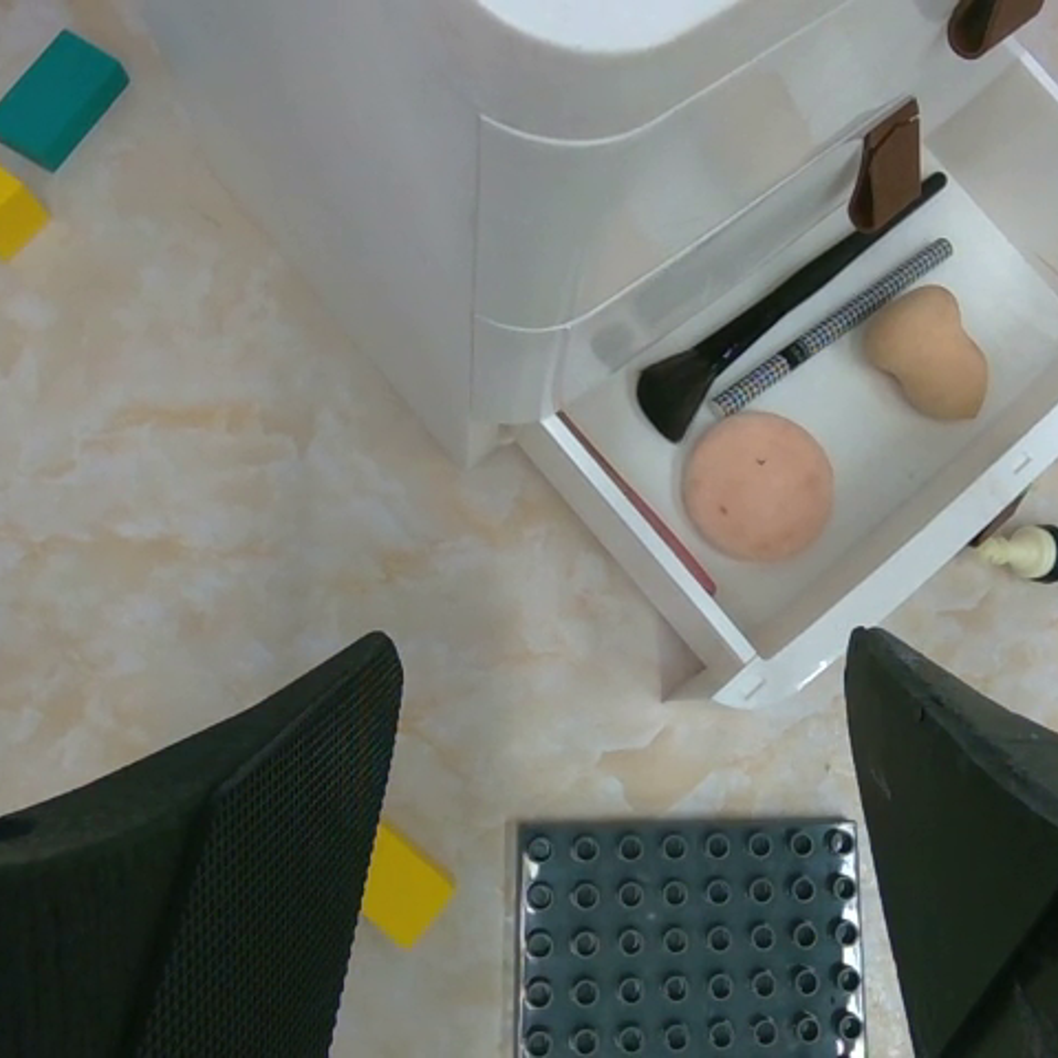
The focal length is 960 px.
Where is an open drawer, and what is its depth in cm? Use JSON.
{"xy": [907, 563], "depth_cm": 31.0}
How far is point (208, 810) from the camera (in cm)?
8.0
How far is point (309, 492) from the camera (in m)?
0.36
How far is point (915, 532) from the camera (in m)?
0.32
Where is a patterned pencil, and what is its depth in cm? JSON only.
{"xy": [834, 329], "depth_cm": 39.1}
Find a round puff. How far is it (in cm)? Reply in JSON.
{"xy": [757, 483], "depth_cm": 36.2}
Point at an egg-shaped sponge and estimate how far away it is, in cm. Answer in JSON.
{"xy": [929, 353], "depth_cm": 36.7}
